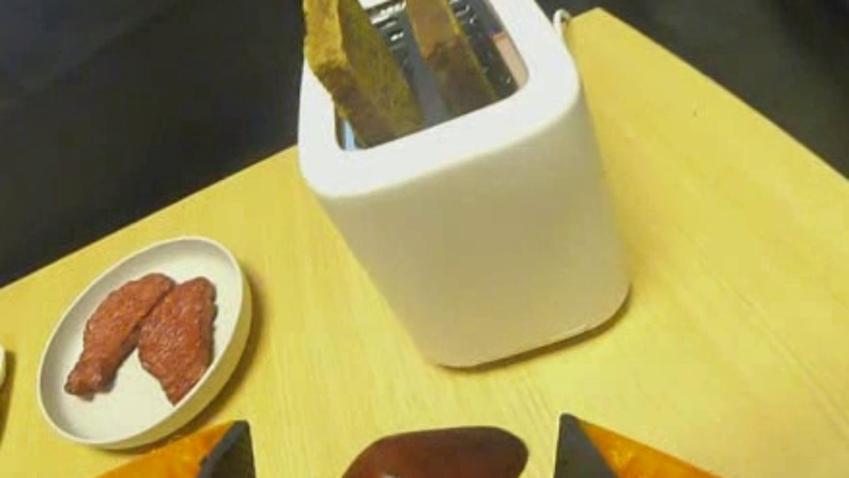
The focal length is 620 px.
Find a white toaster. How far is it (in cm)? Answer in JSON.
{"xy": [470, 208], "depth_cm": 24.4}
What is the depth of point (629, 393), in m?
0.276
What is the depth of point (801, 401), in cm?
23.1
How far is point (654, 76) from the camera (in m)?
0.475
